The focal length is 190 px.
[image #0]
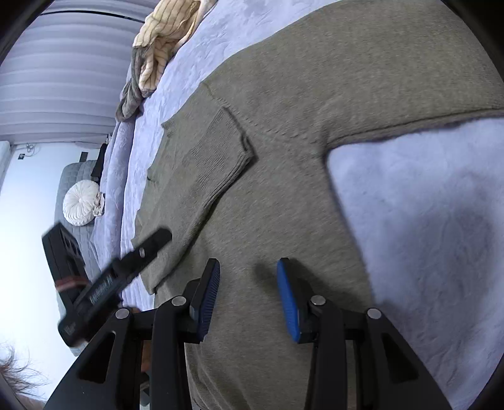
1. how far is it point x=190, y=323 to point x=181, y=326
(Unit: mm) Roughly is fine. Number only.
4
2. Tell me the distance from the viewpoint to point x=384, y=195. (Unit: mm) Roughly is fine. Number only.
86
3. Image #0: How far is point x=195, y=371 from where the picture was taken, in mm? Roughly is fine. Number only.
218
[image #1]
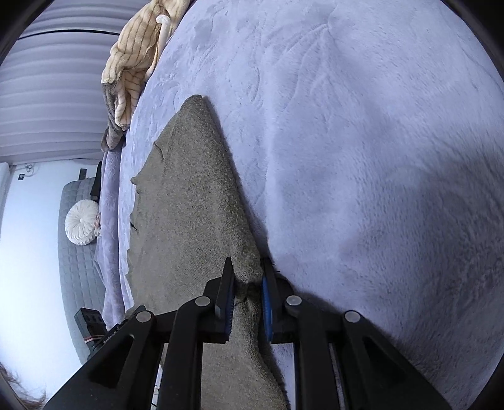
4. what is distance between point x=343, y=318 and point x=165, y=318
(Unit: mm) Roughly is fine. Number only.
73
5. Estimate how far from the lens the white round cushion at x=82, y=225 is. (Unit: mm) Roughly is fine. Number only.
1064
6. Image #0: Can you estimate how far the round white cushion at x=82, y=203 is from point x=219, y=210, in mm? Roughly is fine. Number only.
1476
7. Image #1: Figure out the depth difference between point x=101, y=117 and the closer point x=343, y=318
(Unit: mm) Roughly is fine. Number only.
1230
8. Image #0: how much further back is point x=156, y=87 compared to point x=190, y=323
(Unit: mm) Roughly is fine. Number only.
320
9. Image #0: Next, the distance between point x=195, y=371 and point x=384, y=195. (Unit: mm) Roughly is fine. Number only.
326
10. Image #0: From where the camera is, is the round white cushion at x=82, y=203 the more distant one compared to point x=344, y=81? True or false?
True
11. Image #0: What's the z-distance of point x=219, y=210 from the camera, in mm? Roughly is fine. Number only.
178
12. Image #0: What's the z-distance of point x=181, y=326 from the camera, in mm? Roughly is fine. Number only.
66
